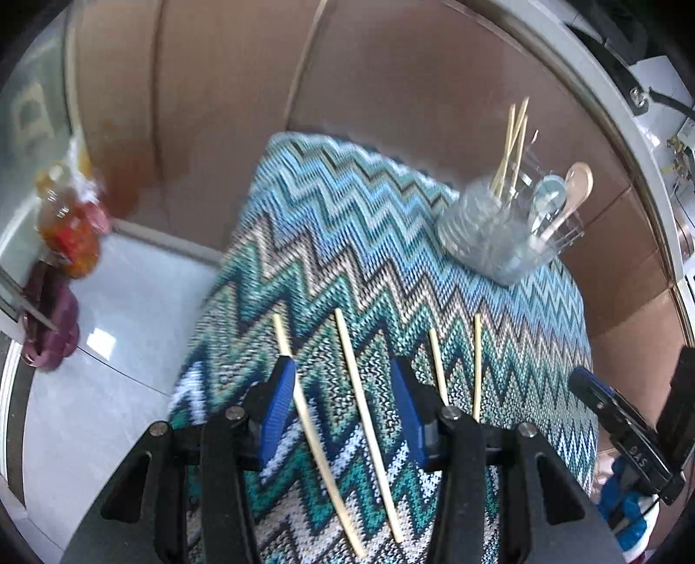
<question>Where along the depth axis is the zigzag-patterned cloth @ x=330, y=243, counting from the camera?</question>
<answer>9.4 inches</answer>
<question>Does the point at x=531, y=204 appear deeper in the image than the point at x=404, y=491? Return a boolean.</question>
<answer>true</answer>
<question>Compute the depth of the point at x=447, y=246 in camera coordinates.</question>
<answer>11.3 inches</answer>
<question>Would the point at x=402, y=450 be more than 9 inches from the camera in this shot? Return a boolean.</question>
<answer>false</answer>
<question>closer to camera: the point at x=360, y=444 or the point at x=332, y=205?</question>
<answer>the point at x=360, y=444</answer>
